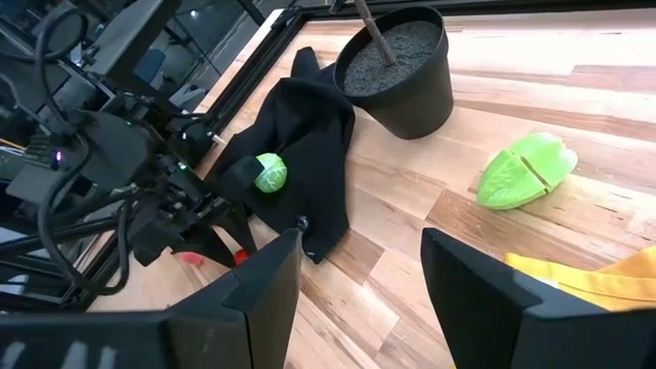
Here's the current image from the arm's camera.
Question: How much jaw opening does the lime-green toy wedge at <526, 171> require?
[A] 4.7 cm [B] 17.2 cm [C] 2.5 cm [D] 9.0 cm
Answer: [A] 4.7 cm

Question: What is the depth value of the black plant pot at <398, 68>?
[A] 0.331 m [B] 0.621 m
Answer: [A] 0.331 m

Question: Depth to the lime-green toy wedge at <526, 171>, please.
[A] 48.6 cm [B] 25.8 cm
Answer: [B] 25.8 cm

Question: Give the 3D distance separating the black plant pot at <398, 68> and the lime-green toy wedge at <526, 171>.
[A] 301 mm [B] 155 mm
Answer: [B] 155 mm

